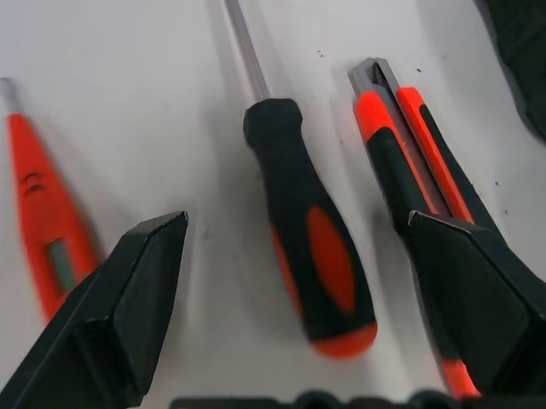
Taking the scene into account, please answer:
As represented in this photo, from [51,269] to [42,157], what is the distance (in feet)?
0.135

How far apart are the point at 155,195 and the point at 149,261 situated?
0.163ft

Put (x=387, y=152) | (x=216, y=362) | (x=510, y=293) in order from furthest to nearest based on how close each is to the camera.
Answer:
(x=387, y=152) > (x=216, y=362) > (x=510, y=293)

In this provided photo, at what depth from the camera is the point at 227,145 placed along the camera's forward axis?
12.7 centimetres

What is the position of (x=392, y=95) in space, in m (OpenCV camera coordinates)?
(0.050, -0.047, 0.142)

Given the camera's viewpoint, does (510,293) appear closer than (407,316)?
Yes

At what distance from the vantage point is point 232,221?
0.118m

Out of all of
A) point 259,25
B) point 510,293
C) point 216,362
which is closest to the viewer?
point 510,293

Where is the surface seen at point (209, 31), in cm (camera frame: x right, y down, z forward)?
(-2.7, -7.4, 14.3)

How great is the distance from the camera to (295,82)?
0.461 ft

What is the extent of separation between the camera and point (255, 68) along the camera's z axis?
0.140 m

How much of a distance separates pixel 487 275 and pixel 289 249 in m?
0.052

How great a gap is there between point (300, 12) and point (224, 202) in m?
0.098

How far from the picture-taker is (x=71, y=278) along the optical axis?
4.00 inches

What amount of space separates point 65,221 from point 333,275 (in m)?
0.086

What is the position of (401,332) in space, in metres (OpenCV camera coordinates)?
(0.043, 0.042, 0.111)

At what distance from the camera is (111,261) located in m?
0.068

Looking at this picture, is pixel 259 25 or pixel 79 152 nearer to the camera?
pixel 79 152

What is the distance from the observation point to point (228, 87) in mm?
136

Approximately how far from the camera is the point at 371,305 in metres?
0.098

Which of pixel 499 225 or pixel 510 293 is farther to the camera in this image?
pixel 499 225

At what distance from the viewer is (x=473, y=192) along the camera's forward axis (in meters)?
0.121

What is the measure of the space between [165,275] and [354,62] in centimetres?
12.1
